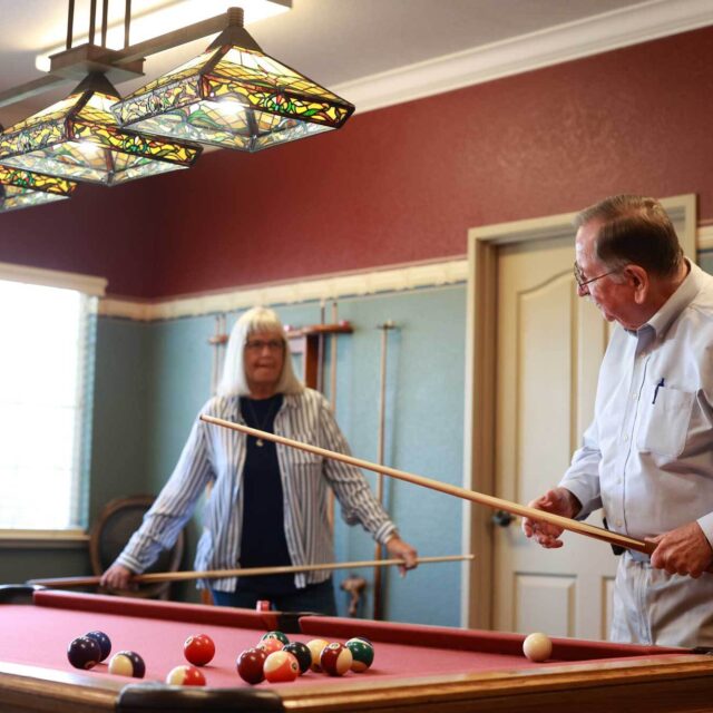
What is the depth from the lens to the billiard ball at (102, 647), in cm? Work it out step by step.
Opposite edges: (90, 631), (105, 659)
Physical span across the line of sight: about 5.4 cm
Span in the image = sqrt((105 - 90)^2 + (659 - 631)^2) = 32 px
Focal length: about 1230 px
Depth = focal length * physical span / span in the image = 1230 * 5.4 / 32 = 207.6 cm
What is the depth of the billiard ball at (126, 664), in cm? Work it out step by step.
Opposite edges: (108, 664), (145, 664)
Physical span across the line of sight: about 5.7 cm
Span in the image = 145 - 108 = 37 px
Depth = focal length * physical span / span in the image = 1230 * 5.7 / 37 = 189.5 cm
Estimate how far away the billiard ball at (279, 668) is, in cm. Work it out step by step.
Opposite edges: (263, 667), (299, 667)
Physical span across the line of sight: about 5.5 cm
Span in the image = 299 - 263 = 36 px
Depth = focal length * physical span / span in the image = 1230 * 5.5 / 36 = 187.9 cm
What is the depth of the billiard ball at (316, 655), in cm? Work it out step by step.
Opposite edges: (323, 638), (313, 670)
Physical span across the line of sight: about 5.7 cm
Span in the image = sqrt((323 - 313)^2 + (670 - 638)^2) = 34 px
Depth = focal length * physical span / span in the image = 1230 * 5.7 / 34 = 206.2 cm
